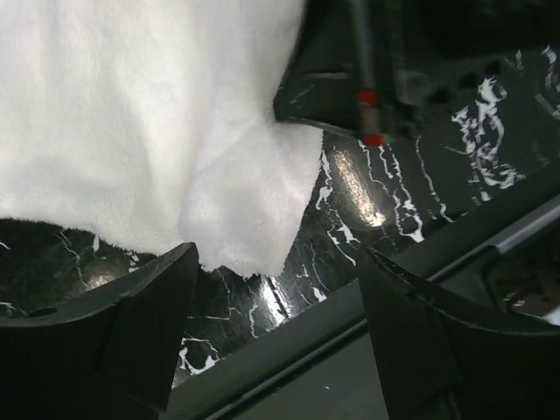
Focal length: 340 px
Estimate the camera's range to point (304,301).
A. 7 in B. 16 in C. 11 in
C

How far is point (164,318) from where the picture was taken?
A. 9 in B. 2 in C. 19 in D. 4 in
D

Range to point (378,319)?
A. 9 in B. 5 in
B

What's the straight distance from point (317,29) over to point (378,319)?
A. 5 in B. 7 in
A

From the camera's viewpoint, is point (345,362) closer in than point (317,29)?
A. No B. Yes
A

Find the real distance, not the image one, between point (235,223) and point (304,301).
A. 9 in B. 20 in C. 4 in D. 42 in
C

